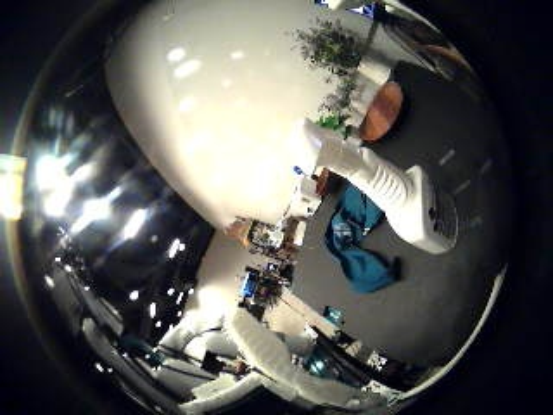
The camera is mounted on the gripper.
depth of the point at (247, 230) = 261.7 centimetres.
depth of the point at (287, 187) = 153.7 centimetres.
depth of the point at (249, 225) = 265.9 centimetres.
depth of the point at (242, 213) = 268.9 centimetres.
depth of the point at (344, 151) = 10.0 centimetres.
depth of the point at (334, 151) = 10.0 centimetres.
